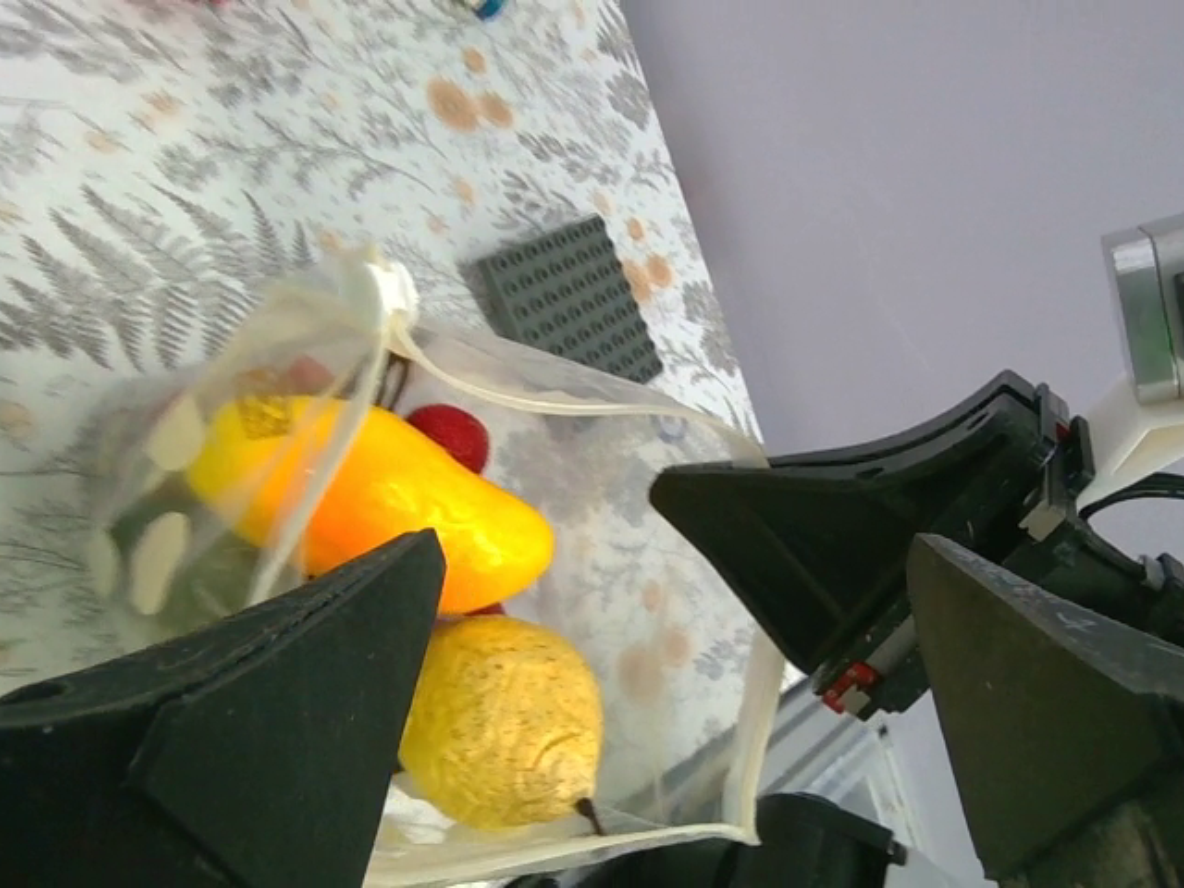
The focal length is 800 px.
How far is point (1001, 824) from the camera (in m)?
0.106
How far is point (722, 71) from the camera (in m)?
0.734
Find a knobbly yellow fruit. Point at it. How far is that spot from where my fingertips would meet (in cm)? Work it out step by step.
Where the fingertips would meet: at (671, 552), depth ≈ 14.9 cm
Knobbly yellow fruit: at (502, 740), depth ≈ 24.7 cm
Forward = object depth − fingertip depth = 24.7 − 14.9 = 9.8 cm
Right of the fingertips ≈ -5.4 cm
Down from the fingertips ≈ 7.1 cm
Distance = √(forward² + right² + down²) = √(9.8² + (-5.4)² + 7.1²) = 13.3 cm
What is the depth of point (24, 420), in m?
0.312
